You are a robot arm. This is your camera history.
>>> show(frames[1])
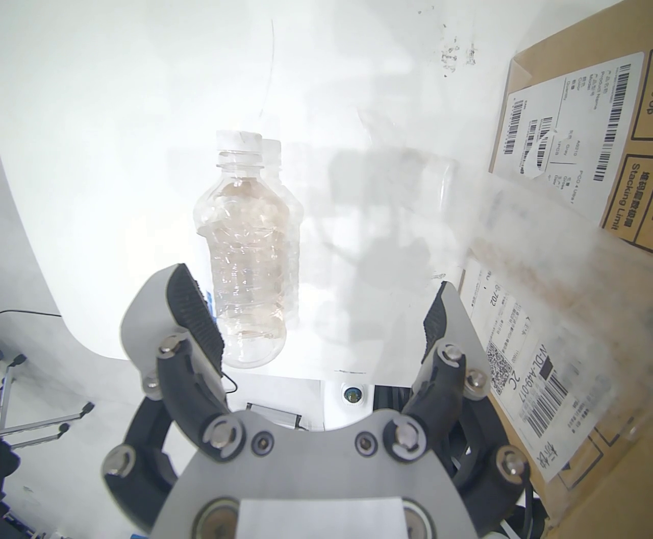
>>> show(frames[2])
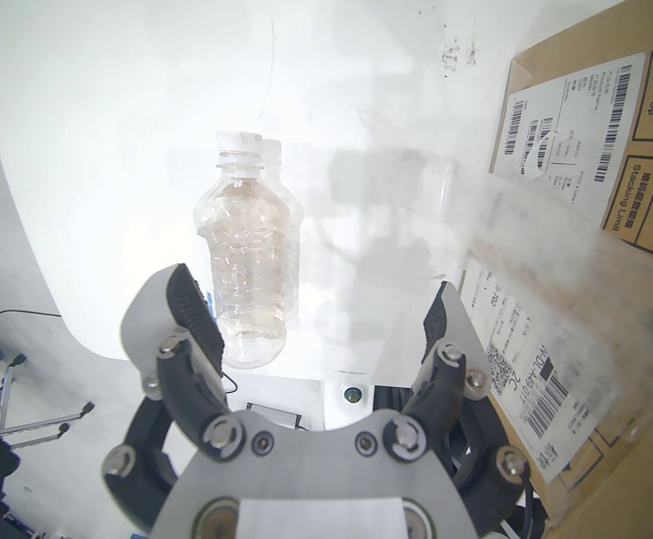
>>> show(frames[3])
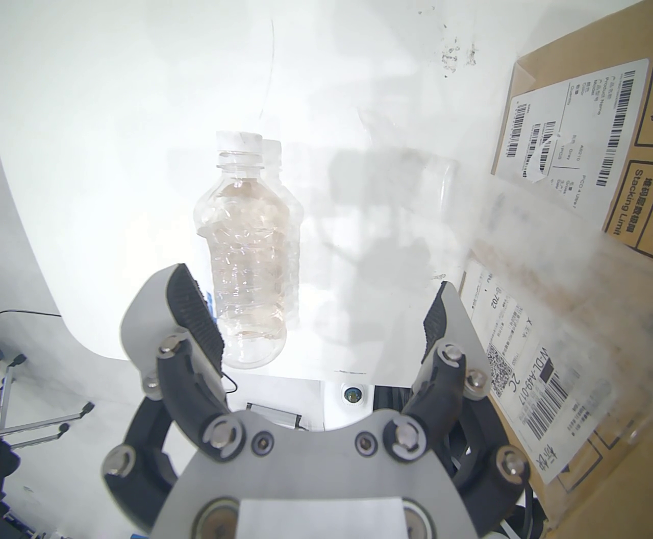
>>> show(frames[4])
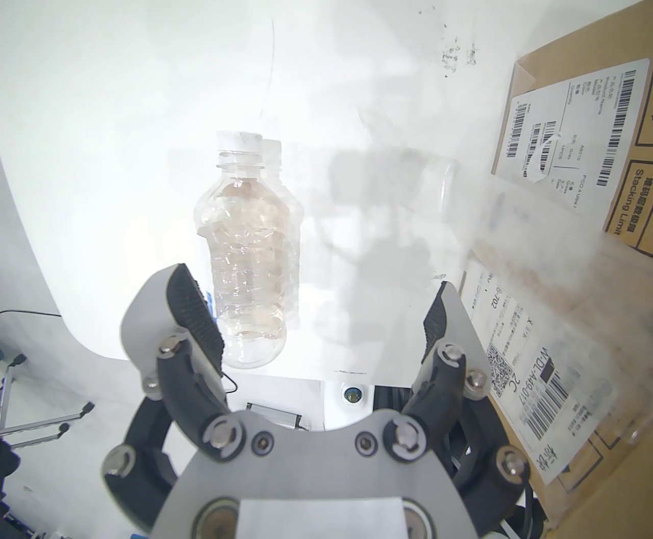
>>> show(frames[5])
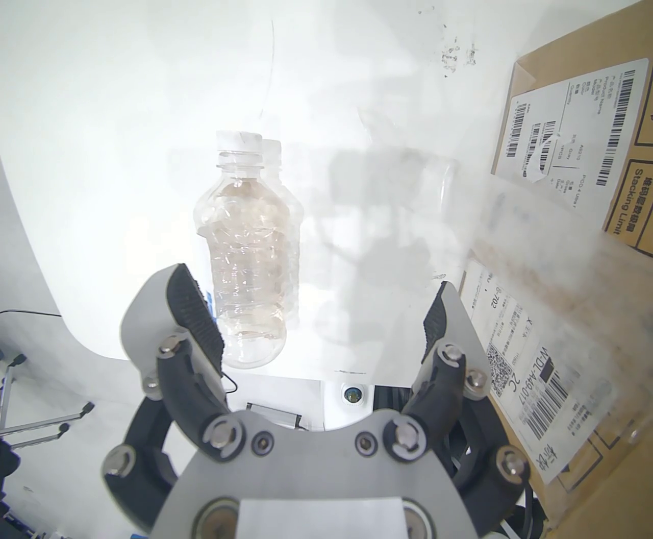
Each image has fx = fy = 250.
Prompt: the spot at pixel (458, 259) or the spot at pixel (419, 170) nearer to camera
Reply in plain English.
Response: The spot at pixel (419, 170) is nearer the lens.

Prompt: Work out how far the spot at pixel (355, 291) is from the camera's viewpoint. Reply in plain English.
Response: Somewhere near 23.9 centimetres.

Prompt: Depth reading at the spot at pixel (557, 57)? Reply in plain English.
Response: 11.5 centimetres or so.

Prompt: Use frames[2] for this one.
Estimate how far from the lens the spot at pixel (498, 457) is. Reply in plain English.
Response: The depth is 6.3 centimetres.

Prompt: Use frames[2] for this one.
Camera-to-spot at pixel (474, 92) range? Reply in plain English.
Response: Roughly 16.4 centimetres.

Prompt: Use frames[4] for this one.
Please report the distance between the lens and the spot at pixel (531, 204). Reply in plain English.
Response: It's 13.9 centimetres away.

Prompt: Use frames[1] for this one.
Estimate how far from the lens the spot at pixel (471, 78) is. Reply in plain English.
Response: 16.1 centimetres from the camera.

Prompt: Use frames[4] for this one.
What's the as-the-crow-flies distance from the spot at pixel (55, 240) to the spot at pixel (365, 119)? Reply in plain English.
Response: 32.5 centimetres

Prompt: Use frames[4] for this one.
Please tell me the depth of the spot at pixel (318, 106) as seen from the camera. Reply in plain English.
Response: Approximately 17.5 centimetres.

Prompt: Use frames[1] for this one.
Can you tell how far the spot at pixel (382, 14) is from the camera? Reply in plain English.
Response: That's 14.9 centimetres.

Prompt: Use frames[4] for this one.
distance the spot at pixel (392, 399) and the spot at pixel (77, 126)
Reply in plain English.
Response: It comes to 80.9 centimetres.

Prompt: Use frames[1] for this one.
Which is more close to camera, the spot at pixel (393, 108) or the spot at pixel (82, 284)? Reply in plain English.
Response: The spot at pixel (393, 108) sits closer.

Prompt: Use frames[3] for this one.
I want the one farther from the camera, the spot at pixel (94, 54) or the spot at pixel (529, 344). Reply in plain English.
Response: Farther: the spot at pixel (94, 54)

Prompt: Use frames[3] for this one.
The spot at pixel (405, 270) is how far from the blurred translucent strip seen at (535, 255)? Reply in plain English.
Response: It's about 10.2 centimetres.

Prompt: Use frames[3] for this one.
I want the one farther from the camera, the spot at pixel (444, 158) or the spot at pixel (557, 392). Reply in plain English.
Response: Probably the spot at pixel (444, 158).

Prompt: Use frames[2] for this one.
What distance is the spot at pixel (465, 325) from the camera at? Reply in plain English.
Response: 9.8 centimetres from the camera.

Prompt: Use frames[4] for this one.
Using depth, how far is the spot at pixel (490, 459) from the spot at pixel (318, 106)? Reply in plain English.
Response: Looks like 21.2 centimetres.

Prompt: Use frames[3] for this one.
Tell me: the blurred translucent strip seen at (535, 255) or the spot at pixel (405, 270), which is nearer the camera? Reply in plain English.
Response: Closer: the blurred translucent strip seen at (535, 255)

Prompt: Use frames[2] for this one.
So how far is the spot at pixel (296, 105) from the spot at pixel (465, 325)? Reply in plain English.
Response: ~18.1 centimetres

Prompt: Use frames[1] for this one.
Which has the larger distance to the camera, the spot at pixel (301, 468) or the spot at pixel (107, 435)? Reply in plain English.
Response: The spot at pixel (107, 435) sits farther back.

